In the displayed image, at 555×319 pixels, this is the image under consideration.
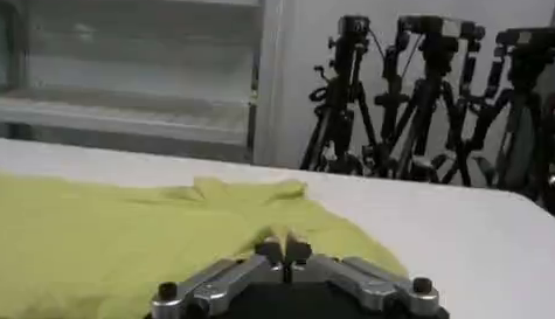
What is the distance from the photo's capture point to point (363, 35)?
3.327ft

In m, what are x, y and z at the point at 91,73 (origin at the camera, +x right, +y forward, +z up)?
(-0.696, 1.439, 0.323)

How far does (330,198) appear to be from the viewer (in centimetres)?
51.3

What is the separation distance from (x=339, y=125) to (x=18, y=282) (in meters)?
0.871

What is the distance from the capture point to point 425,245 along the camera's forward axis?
0.410 meters

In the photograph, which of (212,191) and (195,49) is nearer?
(212,191)

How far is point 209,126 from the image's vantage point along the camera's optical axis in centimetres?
108.2

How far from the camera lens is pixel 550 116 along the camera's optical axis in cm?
104.0

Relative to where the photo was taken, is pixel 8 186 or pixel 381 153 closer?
pixel 8 186

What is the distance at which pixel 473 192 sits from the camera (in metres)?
0.583

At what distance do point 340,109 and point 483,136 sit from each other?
1.900 feet

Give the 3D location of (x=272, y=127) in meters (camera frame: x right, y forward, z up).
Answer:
(-0.020, 1.629, 0.131)

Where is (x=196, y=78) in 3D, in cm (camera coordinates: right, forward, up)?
(-29.7, 142.7, 29.5)

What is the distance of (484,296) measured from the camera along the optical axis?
0.331 meters

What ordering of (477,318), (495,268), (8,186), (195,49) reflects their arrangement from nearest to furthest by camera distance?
(477,318)
(495,268)
(8,186)
(195,49)

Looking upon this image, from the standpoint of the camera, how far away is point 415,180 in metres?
1.219

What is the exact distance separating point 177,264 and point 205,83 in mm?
1171

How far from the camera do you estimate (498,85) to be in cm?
131.4

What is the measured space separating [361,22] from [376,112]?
561 millimetres

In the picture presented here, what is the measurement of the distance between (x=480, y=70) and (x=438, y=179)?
55.2cm

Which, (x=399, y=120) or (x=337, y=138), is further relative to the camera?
(x=399, y=120)

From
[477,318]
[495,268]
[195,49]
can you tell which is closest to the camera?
[477,318]

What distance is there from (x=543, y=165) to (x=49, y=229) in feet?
3.933
